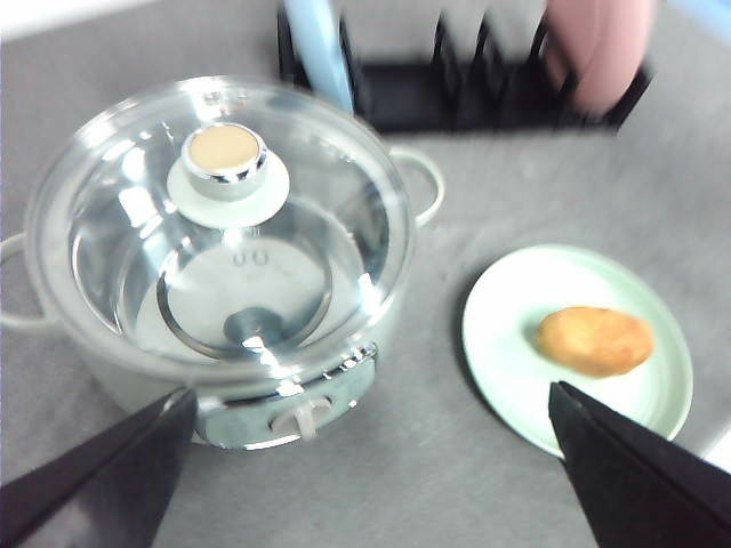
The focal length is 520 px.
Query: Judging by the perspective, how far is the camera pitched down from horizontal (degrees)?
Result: About 57 deg.
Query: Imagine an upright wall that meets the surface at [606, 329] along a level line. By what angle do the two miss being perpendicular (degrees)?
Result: About 6 deg.
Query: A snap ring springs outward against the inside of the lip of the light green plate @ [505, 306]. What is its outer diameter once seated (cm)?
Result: About 19.5cm.
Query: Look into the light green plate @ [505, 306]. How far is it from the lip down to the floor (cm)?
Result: About 2.0cm.
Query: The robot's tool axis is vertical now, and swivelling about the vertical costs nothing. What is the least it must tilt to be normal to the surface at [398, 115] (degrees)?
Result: About 19 deg.
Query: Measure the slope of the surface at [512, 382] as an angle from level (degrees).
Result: About 2 deg.
